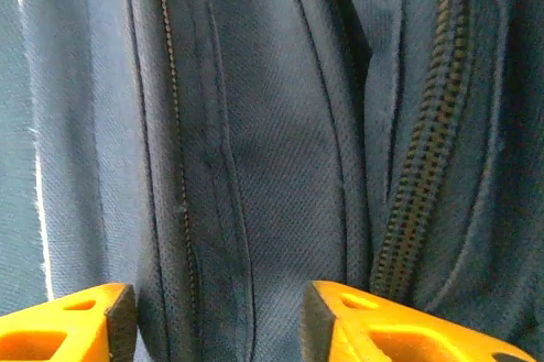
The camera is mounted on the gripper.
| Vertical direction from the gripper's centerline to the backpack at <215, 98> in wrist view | up |
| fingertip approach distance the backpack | 2 cm |
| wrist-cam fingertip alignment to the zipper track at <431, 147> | 4 cm right, 4 cm up |
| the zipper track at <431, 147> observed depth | 8 cm |
